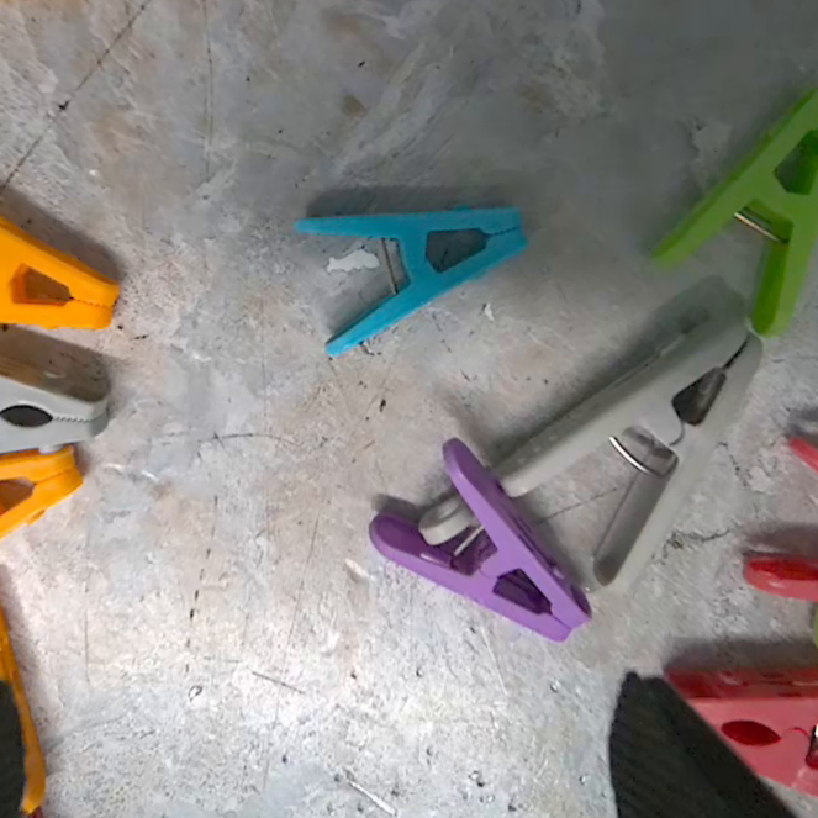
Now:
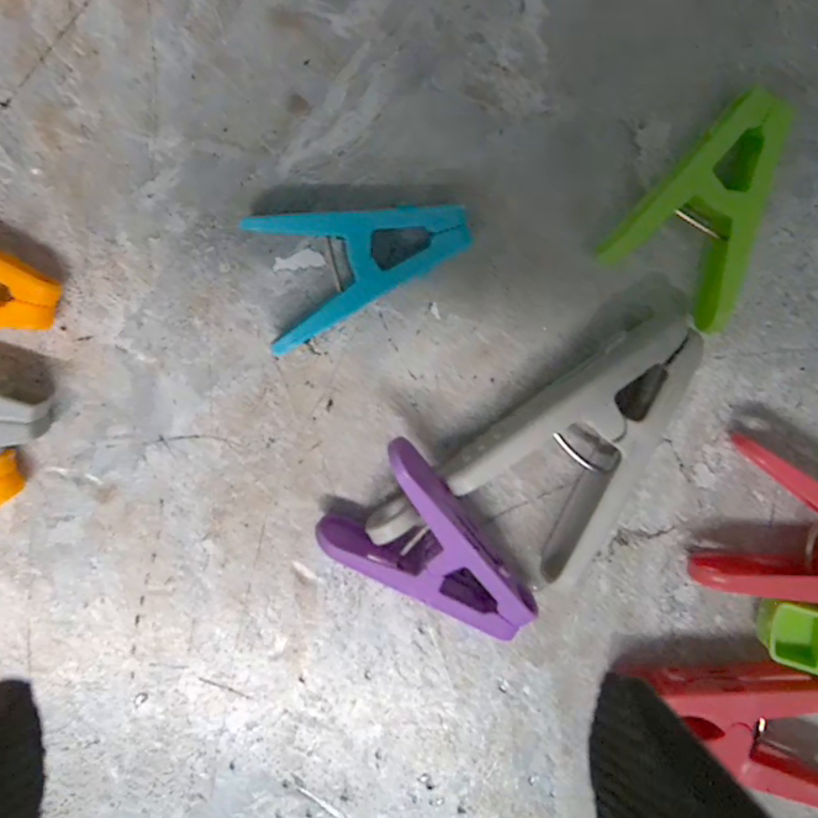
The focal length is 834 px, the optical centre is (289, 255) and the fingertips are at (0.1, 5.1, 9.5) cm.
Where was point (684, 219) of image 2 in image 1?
[743, 222]
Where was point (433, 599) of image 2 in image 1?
[486, 598]
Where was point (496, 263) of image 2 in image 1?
[550, 265]
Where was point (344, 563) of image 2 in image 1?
[397, 561]
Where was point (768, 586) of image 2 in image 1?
out of view
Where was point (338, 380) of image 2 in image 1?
[391, 381]
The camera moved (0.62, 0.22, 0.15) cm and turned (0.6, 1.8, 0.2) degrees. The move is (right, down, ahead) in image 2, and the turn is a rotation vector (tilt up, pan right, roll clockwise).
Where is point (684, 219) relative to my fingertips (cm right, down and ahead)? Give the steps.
Match in image 1: (743, 222)
Lens distortion: small
Corrected for the turn = (743, 222) rotated by (-0.6, -1.8, -0.2) degrees = (709, 230)
Parallax in x = 709 - 684 = 25 px
Pixels from centre = 709 - 289 = 420 px
Depth = (focal length × move right - pixels from centre × move ahead) / parallax = (834 × 0.62 - 420 × 0.15) / 25 = (517.08 - 63) / 25 = 454.08 / 25 = 18.2 cm
Right of the camera = (x - centre x) × depth / focal length = (684 - 289) × 18.2 / 834 = 8.6 cm
Down from the camera = (y - centre y) × depth / focal length = (219 - 255) × 18.2 / 834 = -0.8 cm
From the fingertips = (right, down, depth) - fingertips = (8.6, -0.8, 18.2) - (0.1, 5.1, 9.5) = (8.5, -5.9, 8.7) cm
Would the fingertips close on that exact spot? no
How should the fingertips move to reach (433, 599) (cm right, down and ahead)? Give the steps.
Match in image 1: (486, 598)
Lens distortion: small
Corrected for the turn = (486, 598) rotated by (-0.6, -1.8, -0.2) degrees = (461, 605)
Parallax in x = 461 - 433 = 28 px
Pixels from centre = 461 - 289 = 172 px
Depth = (focal length × move right - pixels from centre × move ahead) / parallax = (834 × 0.62 - 172 × 0.15) / 28 = (517.08 - 25.8) / 28 = 491.28 / 28 = 17.5 cm
Right of the camera ≈ 3.0 cm
Down from the camera ≈ 6.7 cm
From the fingertips = (right, down, depth) - fingertips = (3.0, 6.7, 17.5) - (0.1, 5.1, 9.5) = (2.9, 1.6, 8.0) cm
Would the fingertips close on that exact spot? no
